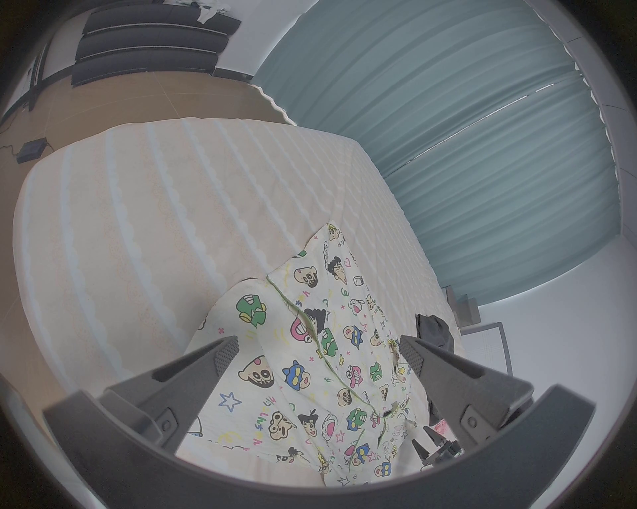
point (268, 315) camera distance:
22.6 centimetres
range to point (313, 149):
54.4 centimetres
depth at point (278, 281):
26.2 centimetres
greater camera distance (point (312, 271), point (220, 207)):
point (312, 271)
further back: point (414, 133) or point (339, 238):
point (414, 133)
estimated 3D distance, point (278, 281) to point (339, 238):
21.0 centimetres
